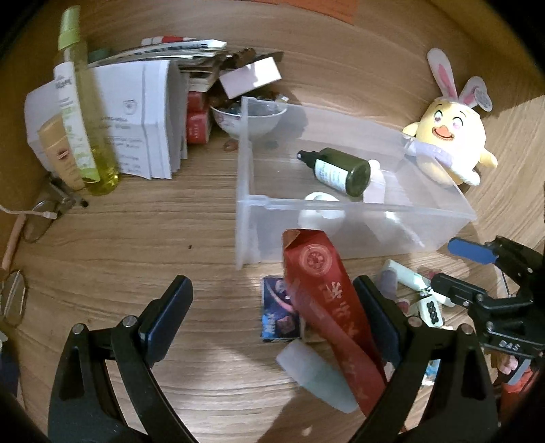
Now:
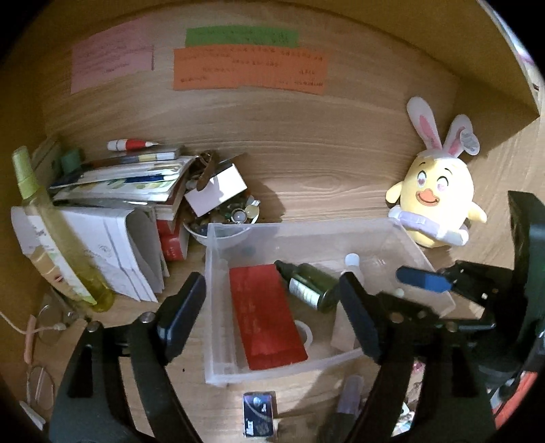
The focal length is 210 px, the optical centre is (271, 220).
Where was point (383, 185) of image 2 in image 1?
[401, 121]
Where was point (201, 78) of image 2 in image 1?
out of view
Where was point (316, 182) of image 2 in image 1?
[339, 101]
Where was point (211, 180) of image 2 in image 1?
[248, 65]
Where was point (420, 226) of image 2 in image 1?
[436, 155]
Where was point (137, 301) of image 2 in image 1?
[146, 179]
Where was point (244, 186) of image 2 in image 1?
[279, 77]
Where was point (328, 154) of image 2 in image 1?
[353, 76]
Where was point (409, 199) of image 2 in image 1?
[425, 133]
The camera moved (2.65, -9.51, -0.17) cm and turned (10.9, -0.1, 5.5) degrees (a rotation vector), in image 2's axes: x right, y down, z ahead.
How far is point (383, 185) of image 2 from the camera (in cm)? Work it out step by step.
Same point in image 1: (401, 121)
Lens distortion: too large to triangulate
Estimated depth ≈ 38.6 cm
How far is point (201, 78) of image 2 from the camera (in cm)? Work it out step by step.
Same point in image 1: out of view, so can't triangulate
Estimated depth ≈ 21.5 cm
